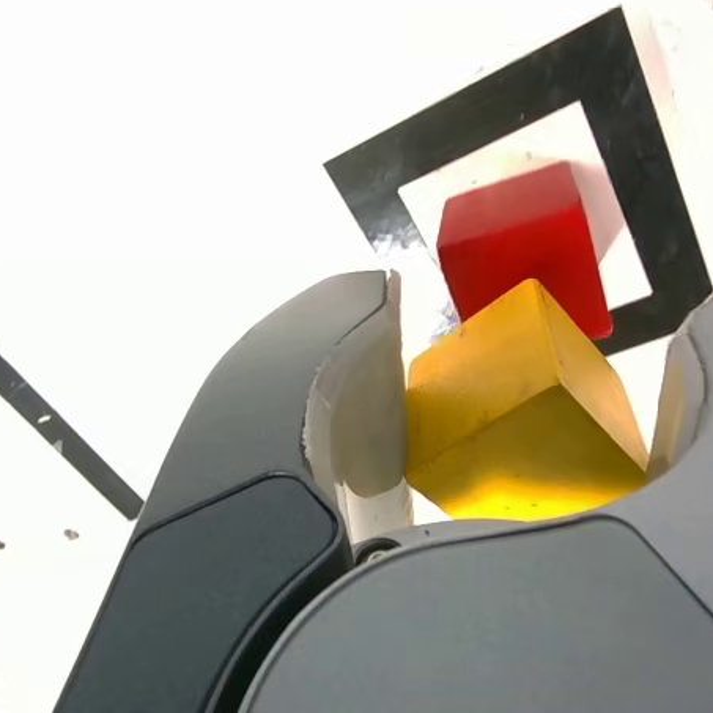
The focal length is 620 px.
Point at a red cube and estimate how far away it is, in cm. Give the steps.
Location: (512, 232)
Edges: (448, 282), (592, 247)
Apparent size = √((592 − 448)² + (282 − 247)²) = 148 px
True size ≈ 3.9 cm
Distance from the camera = focal length × true size / apparent size = 620 × 3.9 / 148 = 16.3 cm
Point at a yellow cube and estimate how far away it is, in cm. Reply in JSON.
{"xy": [523, 425], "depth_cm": 11.0}
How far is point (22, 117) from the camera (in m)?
0.205
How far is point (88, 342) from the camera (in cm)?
25.3
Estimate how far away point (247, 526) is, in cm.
6.9
